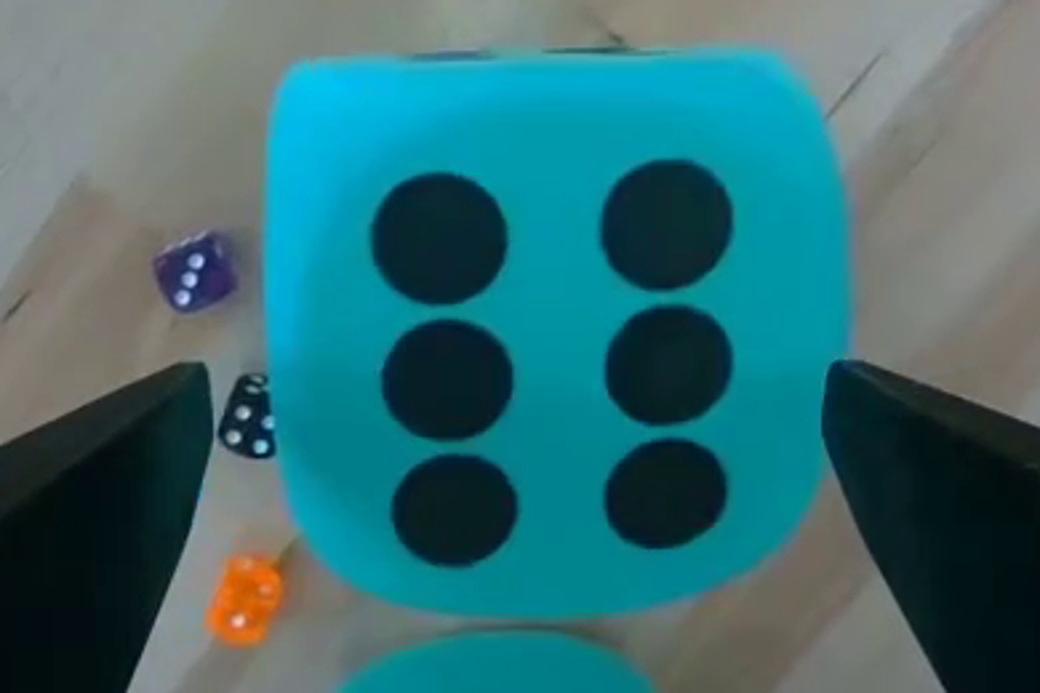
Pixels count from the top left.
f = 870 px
Q: The orange die near (252,585) is fixed in place. Closer to the camera or farther from it: which way does the teal die near (558,217) have to go to reach it?
A: Farther
Q: If the robot picked up the orange die near (252,585), which horizontal direction would it need to carry it to reach the teal die near (558,217)?
A: Right
Q: Is the orange die near (252,585) down or up from the teal die near (558,217) as it appears in the image?
A: Down
Q: Is the teal die near (558,217) too big across to fit between gripper fingers set to 5cm? True or false?
A: True
